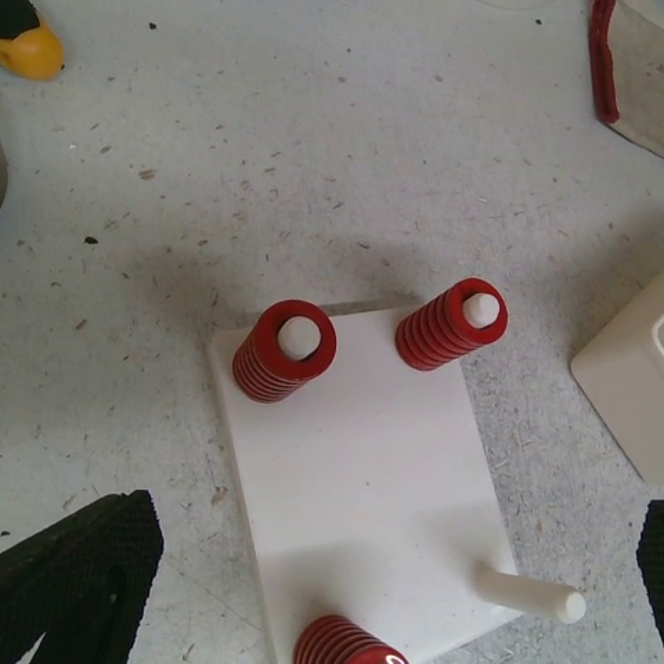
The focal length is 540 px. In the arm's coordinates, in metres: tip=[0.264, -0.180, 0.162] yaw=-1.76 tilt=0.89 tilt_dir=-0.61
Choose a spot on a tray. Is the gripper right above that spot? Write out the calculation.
Tray: at (627, 392)
Where the gripper would land: (251, 527)
Gap right in the picture: about 0.197 m
Gap up in the picture: about 0.072 m
Picture right, in the arm's axes = (cos(yaw), sin(yaw)) = (cos(-1.76), sin(-1.76)) = (-0.188, -0.982)
Picture up, in the arm's axes = (-sin(yaw), cos(yaw)) = (0.982, -0.188)
Move = gap right * picture right + gap up * picture up = 0.197 * (-0.188, -0.982) + 0.072 * (0.982, -0.188) = (0.034, -0.207) m
New position = tip + move = (0.264, -0.180) + (0.034, -0.207) = (0.298, -0.387) m
Distance to move = sqrt(0.034^2 + (-0.207)^2) = 0.210 m
Lined up (within 0.02 m)? 0.210 >= 0.02, so no
